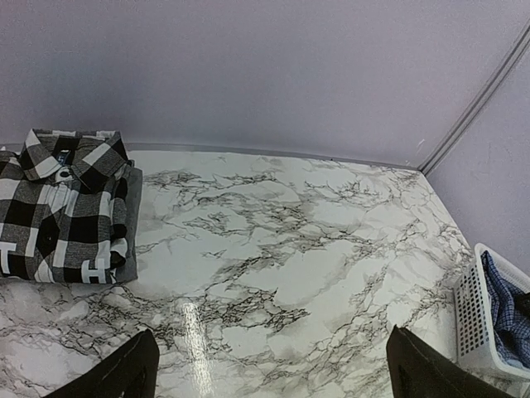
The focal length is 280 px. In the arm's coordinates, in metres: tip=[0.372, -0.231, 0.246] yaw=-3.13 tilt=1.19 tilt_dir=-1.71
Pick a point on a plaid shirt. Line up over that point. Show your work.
Plaid shirt: pixel (63, 207)
Going straight down, the gripper lands at: (200, 386)
Error right in the image ≈ -0.197 m
Error up in the image ≈ 0.154 m
Image right, in the arm's axes = (cos(yaw), sin(yaw)) = (cos(-3.13), sin(-3.13)) = (-1.000, -0.012)
Image up, in the arm's axes = (-sin(yaw), cos(yaw)) = (0.012, -1.000)
Move = error right · image right + error up · image up = -0.197 · (-1.000, -0.012) + 0.154 · (0.012, -1.000) = (0.199, -0.152) m
Goal = tip + move = (0.372, -0.231) + (0.199, -0.152) = (0.571, -0.383) m
Length of the move = √(0.199² + (-0.152)²) = 0.250 m
Lined up before the move (within 0.02 m)? 0.250 ≥ 0.02, so no
